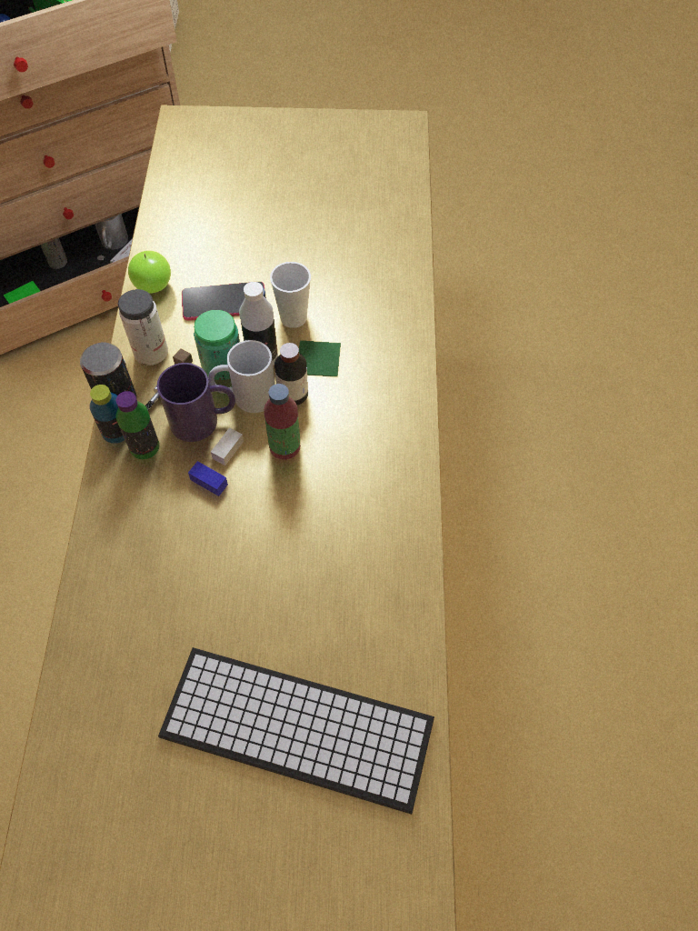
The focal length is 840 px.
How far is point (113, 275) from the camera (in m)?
2.252
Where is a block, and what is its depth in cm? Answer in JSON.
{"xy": [208, 478], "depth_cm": 133.6}
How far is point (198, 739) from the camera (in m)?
1.141
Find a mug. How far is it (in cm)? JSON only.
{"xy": [248, 385], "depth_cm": 136.0}
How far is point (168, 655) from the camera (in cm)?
121.6
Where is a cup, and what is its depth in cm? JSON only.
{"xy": [291, 301], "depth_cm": 144.7}
